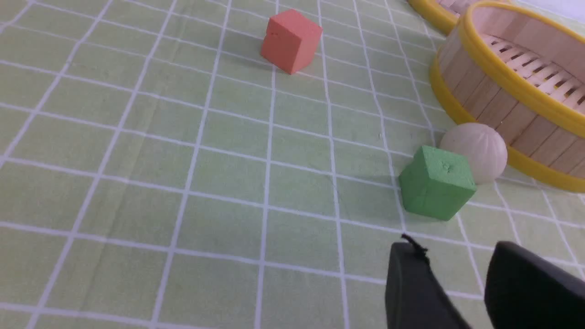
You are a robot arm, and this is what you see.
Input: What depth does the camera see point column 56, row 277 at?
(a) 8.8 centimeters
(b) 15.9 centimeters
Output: b
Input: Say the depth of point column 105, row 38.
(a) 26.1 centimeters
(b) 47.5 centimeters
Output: a
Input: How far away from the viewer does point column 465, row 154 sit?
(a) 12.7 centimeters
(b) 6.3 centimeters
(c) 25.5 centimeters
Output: c
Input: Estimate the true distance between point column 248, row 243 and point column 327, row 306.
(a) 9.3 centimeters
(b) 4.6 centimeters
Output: b
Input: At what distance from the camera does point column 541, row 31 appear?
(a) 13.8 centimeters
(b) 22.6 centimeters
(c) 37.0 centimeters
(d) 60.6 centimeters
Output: c
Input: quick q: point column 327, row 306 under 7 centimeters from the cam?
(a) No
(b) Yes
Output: a
